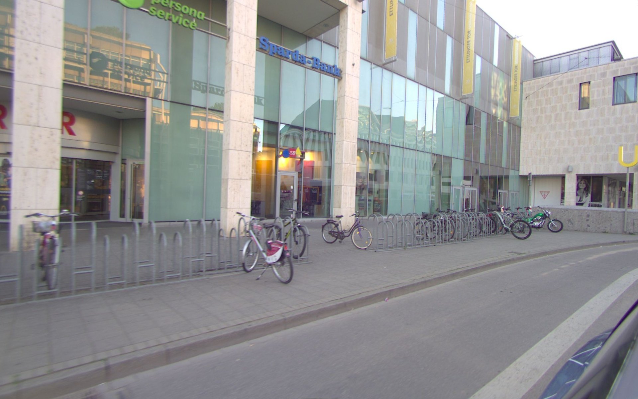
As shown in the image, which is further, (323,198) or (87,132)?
(323,198)

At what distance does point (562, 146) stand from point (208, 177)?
35.0 metres

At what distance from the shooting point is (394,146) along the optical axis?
21295mm

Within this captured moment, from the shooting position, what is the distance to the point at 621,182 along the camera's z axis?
121 feet

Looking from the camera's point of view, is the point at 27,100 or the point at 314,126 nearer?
the point at 27,100

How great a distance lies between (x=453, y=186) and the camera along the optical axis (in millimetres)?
26160

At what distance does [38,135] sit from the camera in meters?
7.53

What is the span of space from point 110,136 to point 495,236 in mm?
15919

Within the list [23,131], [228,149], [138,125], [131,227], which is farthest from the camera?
[138,125]

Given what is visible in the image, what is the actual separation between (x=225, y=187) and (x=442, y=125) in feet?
64.1

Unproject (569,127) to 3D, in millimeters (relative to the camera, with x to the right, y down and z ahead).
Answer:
(24980, -6428, 32409)

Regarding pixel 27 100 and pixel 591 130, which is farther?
pixel 591 130

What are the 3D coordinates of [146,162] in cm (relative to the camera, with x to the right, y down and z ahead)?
(-611, -118, 1198)

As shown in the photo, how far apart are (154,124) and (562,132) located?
37.0m

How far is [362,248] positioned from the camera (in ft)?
30.7

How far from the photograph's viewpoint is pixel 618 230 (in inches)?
656

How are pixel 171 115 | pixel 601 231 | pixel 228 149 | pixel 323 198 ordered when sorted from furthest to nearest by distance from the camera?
1. pixel 323 198
2. pixel 601 231
3. pixel 171 115
4. pixel 228 149

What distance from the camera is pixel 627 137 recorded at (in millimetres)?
29165

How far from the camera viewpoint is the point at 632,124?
94.9 feet

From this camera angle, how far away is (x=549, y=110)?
33640 millimetres

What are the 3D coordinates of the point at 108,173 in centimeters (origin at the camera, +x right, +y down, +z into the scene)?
(-859, -89, 1376)

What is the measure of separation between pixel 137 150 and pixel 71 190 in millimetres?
2721

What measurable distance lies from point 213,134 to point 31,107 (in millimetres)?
6570
